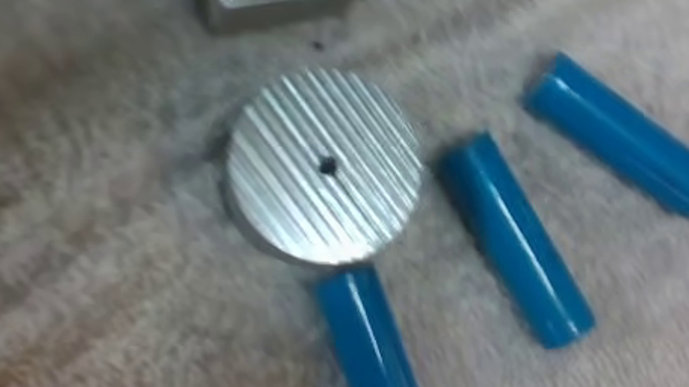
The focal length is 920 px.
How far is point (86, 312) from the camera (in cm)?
24.0
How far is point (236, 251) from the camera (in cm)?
25.2
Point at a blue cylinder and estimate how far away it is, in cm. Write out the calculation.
Location: (497, 212)
Edges: (459, 147), (570, 341)
Apparent span = sqrt((570 - 459)**2 + (341 - 147)**2) = 224 px
Real span ~ 6.4 cm
Depth = focal length * real span / apparent span = 920 * 6.4 / 224 = 26.3 cm
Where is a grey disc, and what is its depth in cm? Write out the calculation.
Location: (322, 151)
Edges: (228, 148), (419, 186)
Apparent span = sqrt((419 - 228)**2 + (186 - 148)**2) = 195 px
Real span ~ 4.9 cm
Depth = focal length * real span / apparent span = 920 * 4.9 / 195 = 23.1 cm
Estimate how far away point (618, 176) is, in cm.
28.6
